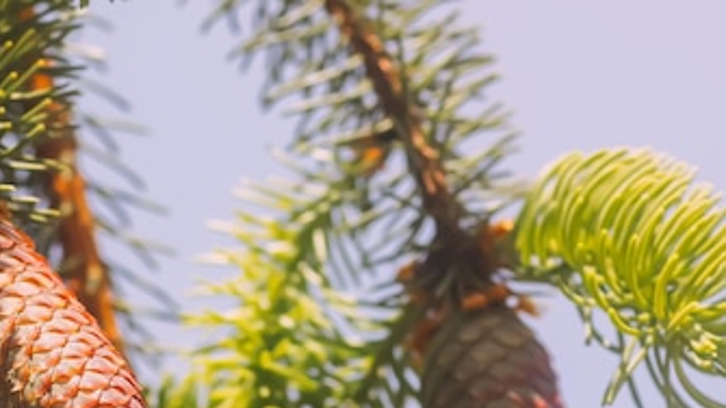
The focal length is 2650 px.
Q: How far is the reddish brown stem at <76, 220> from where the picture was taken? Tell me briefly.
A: That's 78.0cm.
